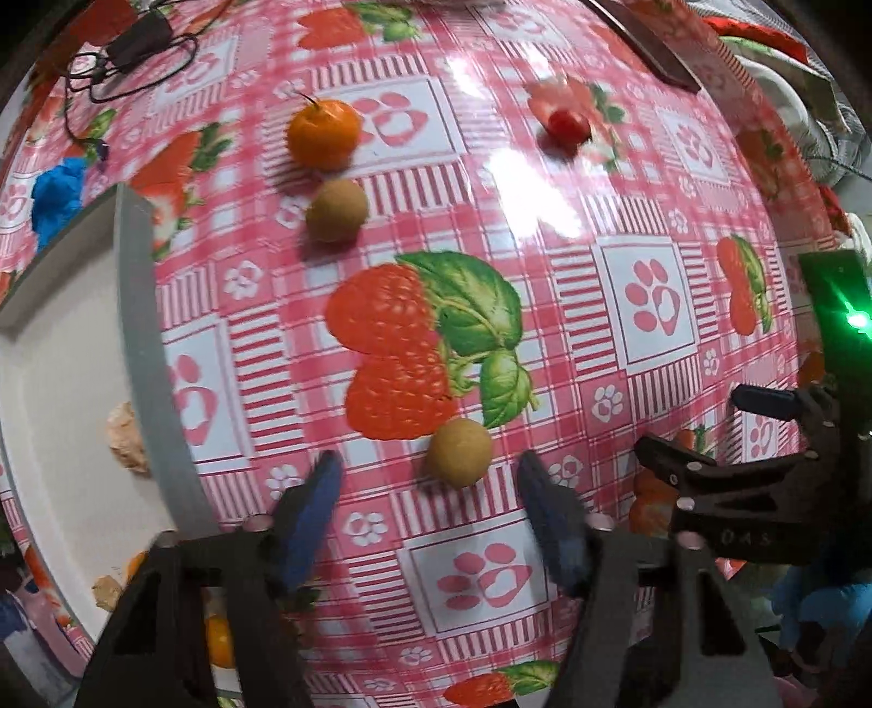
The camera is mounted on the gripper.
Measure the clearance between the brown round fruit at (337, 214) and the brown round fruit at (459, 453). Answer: 81 millimetres.
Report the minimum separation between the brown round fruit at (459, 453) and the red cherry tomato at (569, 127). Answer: 153 millimetres.
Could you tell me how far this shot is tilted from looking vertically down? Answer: 7°.
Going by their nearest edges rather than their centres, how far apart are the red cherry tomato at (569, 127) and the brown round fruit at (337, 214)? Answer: 111 millimetres.
